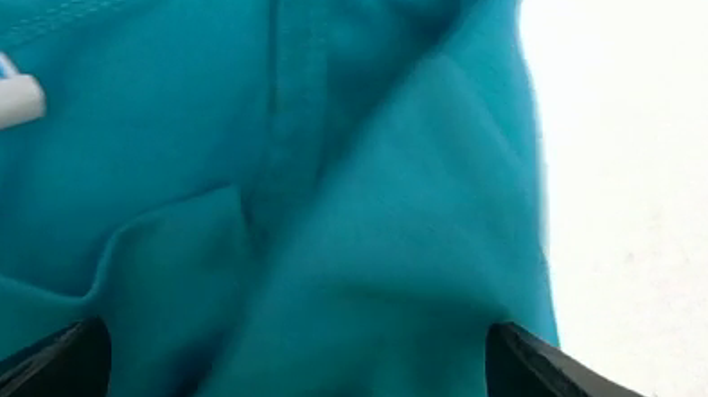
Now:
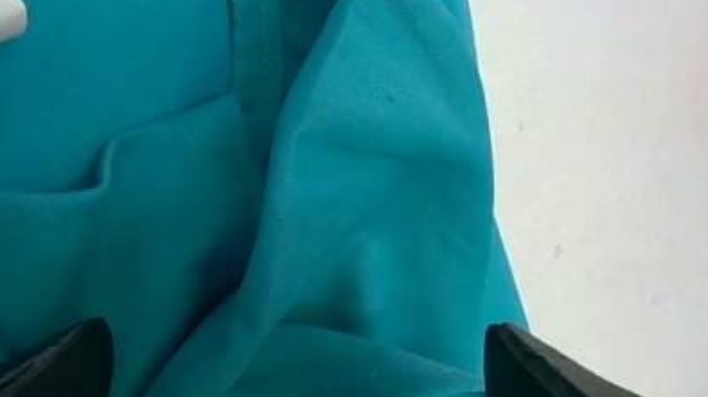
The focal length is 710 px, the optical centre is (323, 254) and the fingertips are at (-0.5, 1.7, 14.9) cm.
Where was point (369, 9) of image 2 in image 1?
[403, 132]
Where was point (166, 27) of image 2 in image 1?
[195, 112]
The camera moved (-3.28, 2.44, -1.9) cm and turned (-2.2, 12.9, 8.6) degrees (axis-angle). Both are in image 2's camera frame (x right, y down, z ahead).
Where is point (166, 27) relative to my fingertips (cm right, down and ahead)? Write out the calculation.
Match in image 1: (195, 112)
Lens distortion: small
With the camera's turn undone = (195, 112) rotated by (2.2, -12.9, -8.6) degrees = (-6, 107)
Disparity in x = -6 - 166 = -172 px
Pixels from centre = -6 - 323 = -329 px
Depth = (focal length × move right - pixels from centre × move ahead) / disparity = (710 × (-3.28) - (-329) × (-1.9)) / (-172) = (-2328.8 - 625.1) / (-172) = -2953.9 / (-172) = 17.2 cm
Right of the camera = (x - centre x) × depth / focal length = (166 - 323) × 17.2 / 710 = -3.8 cm
Down from the camera = (y - centre y) × depth / focal length = (27 - 254) × 17.2 / 710 = -5.5 cm
From the fingertips = (right, down, depth) - fingertips = (-3.8, -5.5, 17.2) - (-0.5, 1.7, 14.9) = (-3.3, -7.2, 2.3) cm
Would closing now pinch that exact spot? no
